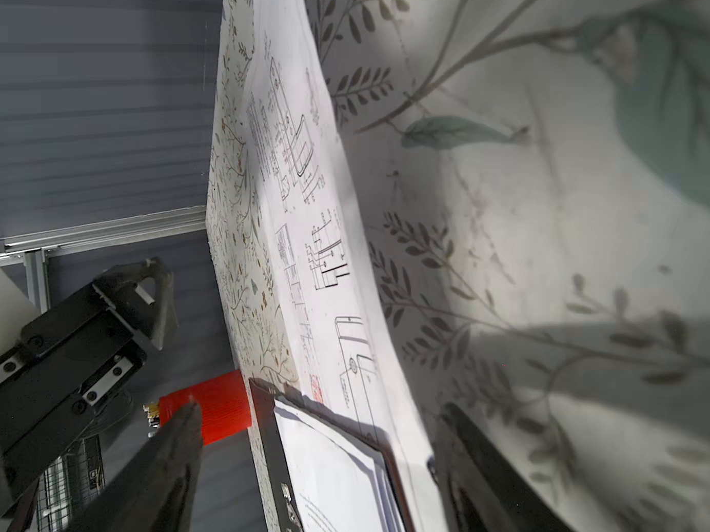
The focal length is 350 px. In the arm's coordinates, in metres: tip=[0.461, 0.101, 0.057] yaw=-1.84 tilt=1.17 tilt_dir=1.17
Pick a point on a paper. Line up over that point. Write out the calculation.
Paper: at (341, 485)
Spot straight below the gripper: (443, 374)
Offset right in the image ≈ -0.058 m
Offset up in the image ≈ -0.122 m
Image right, in the arm's axes = (cos(yaw), sin(yaw)) = (cos(-1.84), sin(-1.84)) = (-0.266, -0.964)
Image up, in the arm's axes = (-sin(yaw), cos(yaw)) = (0.964, -0.266)
Move = offset right × image right + offset up × image up = -0.058 × (-0.266, -0.964) + (-0.122) × (0.964, -0.266) = (-0.102, 0.088) m
New position = tip + move = (0.461, 0.101) + (-0.102, 0.088) = (0.359, 0.189) m
Length of the move = √((-0.102)² + 0.088²) = 0.135 m
Lined up already (within 0.02 m)? 0.135 ≥ 0.02, so no
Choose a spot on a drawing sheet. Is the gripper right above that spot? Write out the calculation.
Drawing sheet: at (352, 379)
Spot straight below the gripper: (443, 374)
Offset right in the image ≈ -0.060 m
Offset up in the image ≈ -0.052 m
Image right, in the arm's axes = (cos(yaw), sin(yaw)) = (cos(-1.84), sin(-1.84)) = (-0.266, -0.964)
Image up, in the arm's axes = (-sin(yaw), cos(yaw)) = (0.964, -0.266)
Move = offset right × image right + offset up × image up = -0.060 × (-0.266, -0.964) + (-0.052) × (0.964, -0.266) = (-0.034, 0.072) m
New position = tip + move = (0.461, 0.101) + (-0.034, 0.072) = (0.427, 0.173) m
Length of the move = √((-0.034)² + 0.072²) = 0.080 m
Lined up (within 0.02 m)? 0.080 ≥ 0.02, so no
